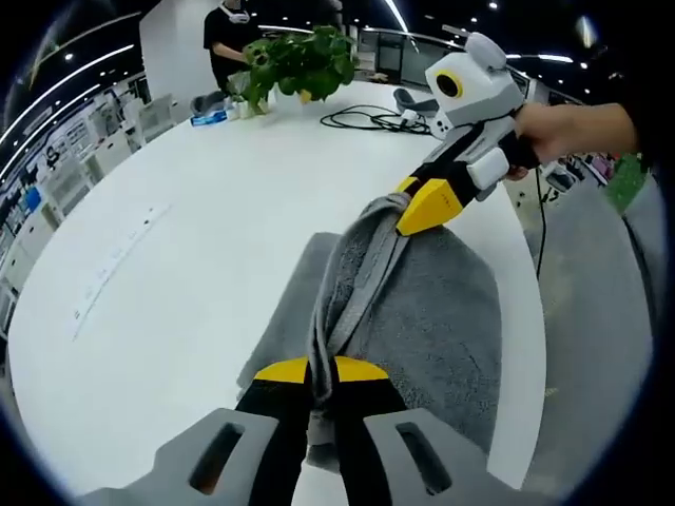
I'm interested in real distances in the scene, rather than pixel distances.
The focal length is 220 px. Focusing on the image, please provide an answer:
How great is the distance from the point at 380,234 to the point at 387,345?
0.073m

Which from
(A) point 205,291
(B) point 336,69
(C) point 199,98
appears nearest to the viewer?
(A) point 205,291

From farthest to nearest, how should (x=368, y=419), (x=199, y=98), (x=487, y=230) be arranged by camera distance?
(x=199, y=98) > (x=487, y=230) > (x=368, y=419)

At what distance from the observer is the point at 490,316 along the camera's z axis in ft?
0.434

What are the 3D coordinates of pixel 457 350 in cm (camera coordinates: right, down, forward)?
(8.1, 6.0, 11.7)

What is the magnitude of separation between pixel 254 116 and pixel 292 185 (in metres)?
0.494

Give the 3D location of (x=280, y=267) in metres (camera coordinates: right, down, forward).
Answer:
(-0.051, 0.011, 0.224)

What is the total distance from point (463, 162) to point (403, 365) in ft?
0.450

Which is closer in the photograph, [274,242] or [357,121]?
[274,242]

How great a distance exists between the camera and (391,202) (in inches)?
5.96

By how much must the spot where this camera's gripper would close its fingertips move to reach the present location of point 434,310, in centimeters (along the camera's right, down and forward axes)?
(7.2, -1.4, 1.1)

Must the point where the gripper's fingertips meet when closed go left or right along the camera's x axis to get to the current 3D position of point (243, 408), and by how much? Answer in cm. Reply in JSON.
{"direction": "left", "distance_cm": 2.8}

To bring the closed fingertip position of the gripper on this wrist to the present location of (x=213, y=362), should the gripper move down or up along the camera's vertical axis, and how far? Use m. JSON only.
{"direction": "down", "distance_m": 0.040}

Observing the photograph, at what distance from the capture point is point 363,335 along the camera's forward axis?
129 millimetres

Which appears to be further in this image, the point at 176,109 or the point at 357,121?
the point at 176,109

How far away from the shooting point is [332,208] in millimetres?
284

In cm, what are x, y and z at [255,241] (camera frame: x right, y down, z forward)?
(-8.5, -1.6, 24.5)

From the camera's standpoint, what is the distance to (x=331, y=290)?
13.5 centimetres

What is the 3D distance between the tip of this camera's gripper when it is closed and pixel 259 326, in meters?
0.084

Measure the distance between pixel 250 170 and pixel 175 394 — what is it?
0.350 meters

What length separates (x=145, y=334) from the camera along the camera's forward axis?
0.164 meters

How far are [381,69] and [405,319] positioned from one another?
6.879 m

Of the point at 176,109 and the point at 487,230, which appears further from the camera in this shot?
the point at 176,109

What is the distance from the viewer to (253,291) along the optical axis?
0.672ft

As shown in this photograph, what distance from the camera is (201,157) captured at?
1.349 feet

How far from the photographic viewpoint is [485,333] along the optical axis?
0.124m

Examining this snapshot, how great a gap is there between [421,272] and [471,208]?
0.780 ft
